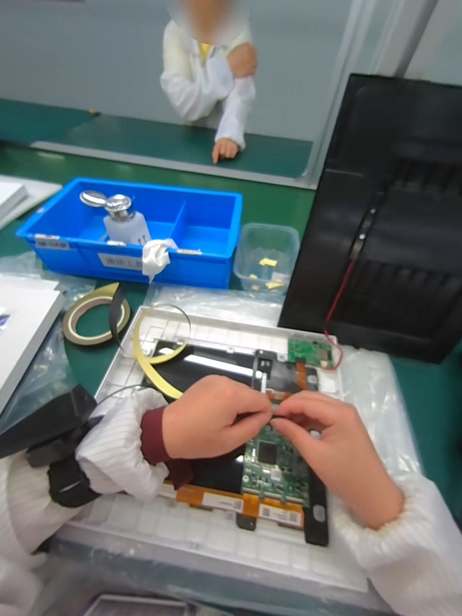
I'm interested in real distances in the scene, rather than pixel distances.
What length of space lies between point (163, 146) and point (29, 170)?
52.5 centimetres

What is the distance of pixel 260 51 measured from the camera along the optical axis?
124.3 cm

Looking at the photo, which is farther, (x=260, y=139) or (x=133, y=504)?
(x=260, y=139)

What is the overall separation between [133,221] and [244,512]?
40.4 cm

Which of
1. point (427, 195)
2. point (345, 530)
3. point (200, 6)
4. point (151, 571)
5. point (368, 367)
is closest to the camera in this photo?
point (345, 530)

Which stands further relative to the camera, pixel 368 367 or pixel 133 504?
pixel 368 367

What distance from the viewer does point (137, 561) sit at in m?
0.216

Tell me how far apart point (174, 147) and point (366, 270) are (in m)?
1.101

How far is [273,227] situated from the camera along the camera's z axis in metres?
0.485

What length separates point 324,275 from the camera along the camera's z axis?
30.3cm

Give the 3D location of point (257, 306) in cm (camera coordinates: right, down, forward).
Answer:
(4.5, -0.3, 39.2)

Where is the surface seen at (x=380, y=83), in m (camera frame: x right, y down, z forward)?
(0.130, -0.195, 0.204)

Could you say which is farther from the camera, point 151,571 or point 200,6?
point 200,6

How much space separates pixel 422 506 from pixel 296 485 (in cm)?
11.2

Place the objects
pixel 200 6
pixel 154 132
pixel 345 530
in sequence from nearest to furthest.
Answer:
pixel 345 530 → pixel 200 6 → pixel 154 132

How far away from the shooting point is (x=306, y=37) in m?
1.191

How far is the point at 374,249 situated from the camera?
282 millimetres

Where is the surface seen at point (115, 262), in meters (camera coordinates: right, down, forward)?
(-0.199, -0.078, 0.406)

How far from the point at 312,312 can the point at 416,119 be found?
22.1cm

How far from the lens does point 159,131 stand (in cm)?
104.0

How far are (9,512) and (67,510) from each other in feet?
0.130

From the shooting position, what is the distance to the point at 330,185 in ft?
0.831

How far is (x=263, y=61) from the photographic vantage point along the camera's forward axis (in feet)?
4.170
